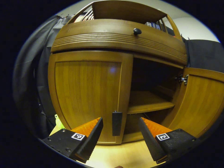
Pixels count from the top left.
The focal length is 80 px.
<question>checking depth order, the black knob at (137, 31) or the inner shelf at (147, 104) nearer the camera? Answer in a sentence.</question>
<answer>In the depth comparison of the black knob at (137, 31) and the inner shelf at (147, 104), the closer one is the black knob.</answer>
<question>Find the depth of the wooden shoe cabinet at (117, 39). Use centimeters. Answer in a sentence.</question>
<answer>The wooden shoe cabinet at (117, 39) sits 17.8 cm from the camera.</answer>
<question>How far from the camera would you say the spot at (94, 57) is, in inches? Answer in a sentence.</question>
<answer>The z-distance from the camera to the spot at (94, 57) is 7.5 in.</answer>
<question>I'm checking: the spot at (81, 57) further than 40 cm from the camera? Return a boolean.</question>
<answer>false</answer>
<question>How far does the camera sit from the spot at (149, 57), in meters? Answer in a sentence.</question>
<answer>Looking through the camera, the spot at (149, 57) is about 0.201 m away.</answer>
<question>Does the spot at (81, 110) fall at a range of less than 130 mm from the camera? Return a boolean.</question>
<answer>false</answer>
